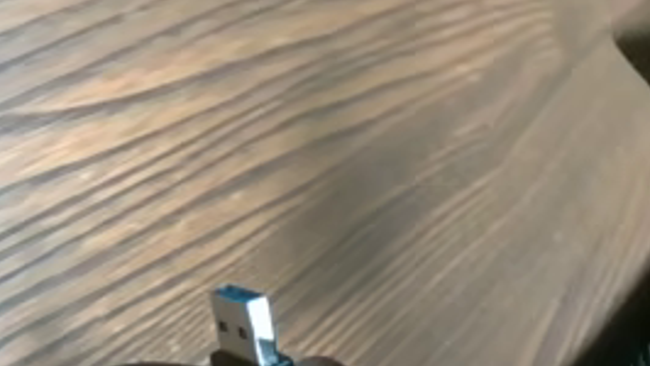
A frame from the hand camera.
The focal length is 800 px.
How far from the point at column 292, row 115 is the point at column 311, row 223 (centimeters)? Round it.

Around 3 centimeters

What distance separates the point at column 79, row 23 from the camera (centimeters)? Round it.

Around 21 centimeters

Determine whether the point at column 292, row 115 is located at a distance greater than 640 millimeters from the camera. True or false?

False

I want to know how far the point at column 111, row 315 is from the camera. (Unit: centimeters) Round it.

Around 19 centimeters

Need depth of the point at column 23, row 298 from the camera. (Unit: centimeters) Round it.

Around 18 centimeters

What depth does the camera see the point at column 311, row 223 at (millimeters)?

Around 253 millimeters

